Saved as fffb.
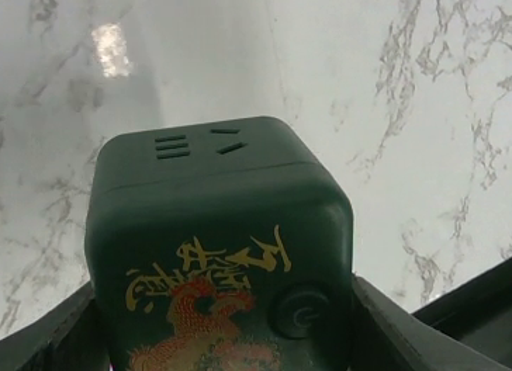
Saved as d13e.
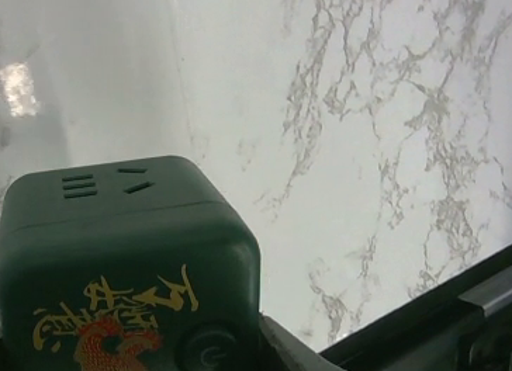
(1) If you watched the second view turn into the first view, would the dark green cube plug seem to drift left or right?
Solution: Right.
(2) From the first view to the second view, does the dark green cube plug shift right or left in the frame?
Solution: Left.
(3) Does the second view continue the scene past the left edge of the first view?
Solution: No.
